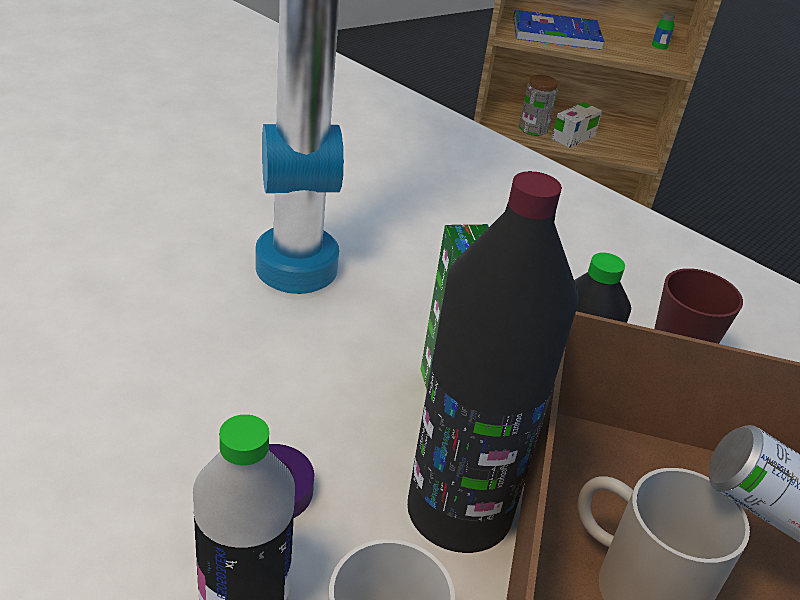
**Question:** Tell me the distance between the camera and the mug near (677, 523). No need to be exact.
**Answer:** Approx. 68 cm.

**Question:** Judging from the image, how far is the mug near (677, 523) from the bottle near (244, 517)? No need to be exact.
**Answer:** Approx. 34 cm.

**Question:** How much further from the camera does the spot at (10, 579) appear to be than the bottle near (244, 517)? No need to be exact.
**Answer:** Approx. 9 cm.

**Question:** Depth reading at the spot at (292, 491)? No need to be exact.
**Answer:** Approx. 56 cm.

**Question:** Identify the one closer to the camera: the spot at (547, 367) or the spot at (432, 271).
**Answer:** The spot at (547, 367).

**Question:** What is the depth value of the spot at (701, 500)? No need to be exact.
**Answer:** Approx. 66 cm.

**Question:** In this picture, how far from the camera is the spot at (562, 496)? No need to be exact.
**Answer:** Approx. 74 cm.

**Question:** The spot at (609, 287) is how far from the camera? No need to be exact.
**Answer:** Approx. 78 cm.

